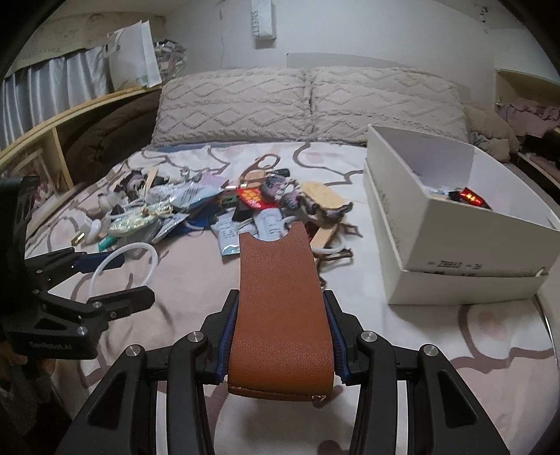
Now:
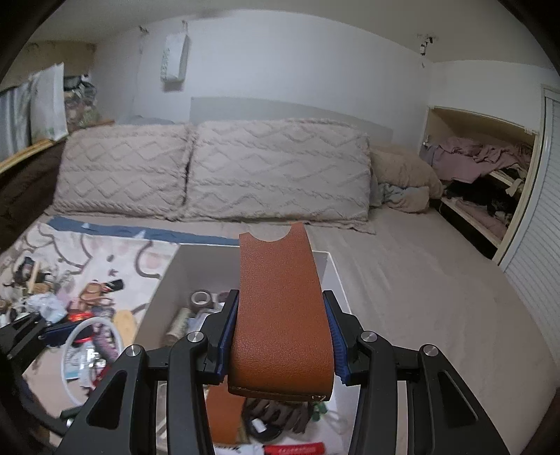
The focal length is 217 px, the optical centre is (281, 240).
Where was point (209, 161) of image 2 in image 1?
[333, 96]
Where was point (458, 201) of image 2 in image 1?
[532, 156]
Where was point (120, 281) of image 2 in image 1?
[286, 169]
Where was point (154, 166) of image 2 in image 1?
[278, 98]
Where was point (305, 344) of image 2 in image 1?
on the gripper
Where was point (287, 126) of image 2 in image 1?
[395, 73]
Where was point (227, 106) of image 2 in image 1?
[323, 61]
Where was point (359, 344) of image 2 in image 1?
on the gripper
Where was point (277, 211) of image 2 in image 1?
hidden
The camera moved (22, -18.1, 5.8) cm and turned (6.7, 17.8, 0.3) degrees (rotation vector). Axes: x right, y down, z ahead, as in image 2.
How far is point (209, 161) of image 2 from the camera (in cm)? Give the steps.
In image 1: (333, 96)
Lens distortion: too large to triangulate
Estimated depth ~ 68.6 cm
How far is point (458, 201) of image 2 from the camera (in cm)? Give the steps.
In image 1: (532, 156)
Lens distortion: too large to triangulate
Estimated depth ~ 85.3 cm
